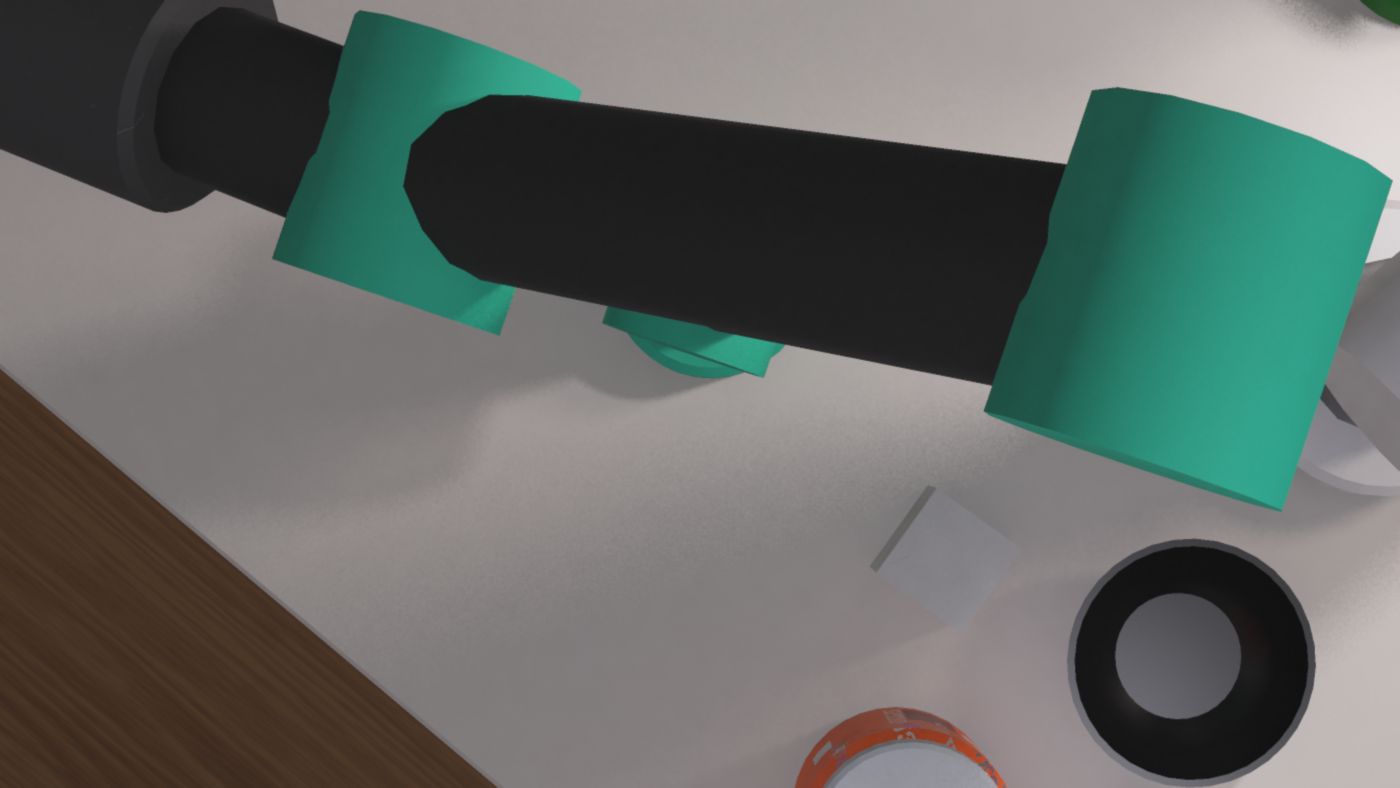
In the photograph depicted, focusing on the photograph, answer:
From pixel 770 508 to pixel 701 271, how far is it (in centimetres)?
50.5

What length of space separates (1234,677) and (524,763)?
11.66 inches

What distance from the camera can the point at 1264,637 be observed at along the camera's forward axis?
3.524 ft

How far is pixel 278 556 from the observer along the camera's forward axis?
1.09 m

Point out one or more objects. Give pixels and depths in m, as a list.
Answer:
- bowl (1191,663): 1.082 m

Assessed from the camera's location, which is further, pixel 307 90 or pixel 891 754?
pixel 891 754

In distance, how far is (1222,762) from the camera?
3.482 feet

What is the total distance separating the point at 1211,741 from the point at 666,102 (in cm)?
34.6

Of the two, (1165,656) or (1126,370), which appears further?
(1165,656)

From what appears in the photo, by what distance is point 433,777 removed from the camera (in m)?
1.89

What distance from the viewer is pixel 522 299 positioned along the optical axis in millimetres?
1086

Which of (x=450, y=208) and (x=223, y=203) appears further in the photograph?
(x=223, y=203)

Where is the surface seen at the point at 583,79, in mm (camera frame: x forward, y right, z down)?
(1087, -48, -131)

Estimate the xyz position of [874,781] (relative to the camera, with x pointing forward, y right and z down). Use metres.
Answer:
(0.991, 0.066, 0.147)

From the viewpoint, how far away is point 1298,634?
1.06 meters

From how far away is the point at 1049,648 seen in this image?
108.6 centimetres

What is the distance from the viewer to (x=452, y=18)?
1087 millimetres

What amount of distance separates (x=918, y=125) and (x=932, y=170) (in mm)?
541
